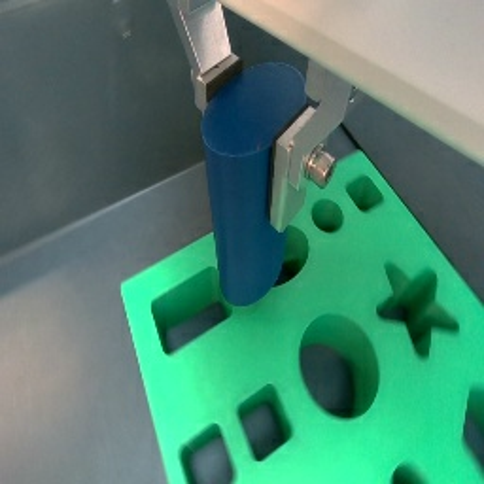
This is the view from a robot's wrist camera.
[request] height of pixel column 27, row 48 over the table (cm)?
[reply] Approx. 12.4 centimeters.
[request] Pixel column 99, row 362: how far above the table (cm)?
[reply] Approx. 0.0 centimeters.
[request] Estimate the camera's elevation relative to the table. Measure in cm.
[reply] Approx. 24.8 centimeters.
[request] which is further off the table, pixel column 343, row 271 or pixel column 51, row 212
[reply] Pixel column 343, row 271.
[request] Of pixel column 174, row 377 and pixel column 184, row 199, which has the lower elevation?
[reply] Pixel column 184, row 199.
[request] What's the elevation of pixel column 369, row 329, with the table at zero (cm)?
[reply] Approx. 4.8 centimeters.
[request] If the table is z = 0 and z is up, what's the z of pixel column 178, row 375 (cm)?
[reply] Approx. 4.9 centimeters.
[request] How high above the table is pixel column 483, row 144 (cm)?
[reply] Approx. 20.5 centimeters.
